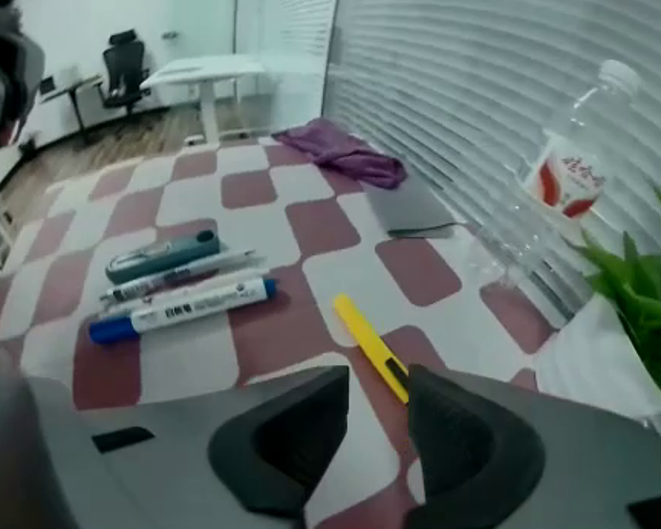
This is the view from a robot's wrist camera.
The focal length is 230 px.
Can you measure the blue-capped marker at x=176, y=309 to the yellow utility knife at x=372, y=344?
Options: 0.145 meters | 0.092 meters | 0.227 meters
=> 0.145 meters
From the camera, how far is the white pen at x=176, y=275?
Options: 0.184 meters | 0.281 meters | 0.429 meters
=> 0.184 meters
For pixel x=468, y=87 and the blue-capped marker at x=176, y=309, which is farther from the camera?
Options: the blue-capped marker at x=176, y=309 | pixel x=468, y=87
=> pixel x=468, y=87
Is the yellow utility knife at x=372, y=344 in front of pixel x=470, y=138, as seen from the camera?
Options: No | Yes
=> Yes
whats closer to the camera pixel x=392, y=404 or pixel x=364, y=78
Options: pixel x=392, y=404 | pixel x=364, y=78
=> pixel x=392, y=404
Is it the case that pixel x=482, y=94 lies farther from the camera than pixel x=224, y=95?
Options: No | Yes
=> No
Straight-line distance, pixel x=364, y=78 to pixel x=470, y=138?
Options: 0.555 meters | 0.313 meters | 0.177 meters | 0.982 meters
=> 0.313 meters
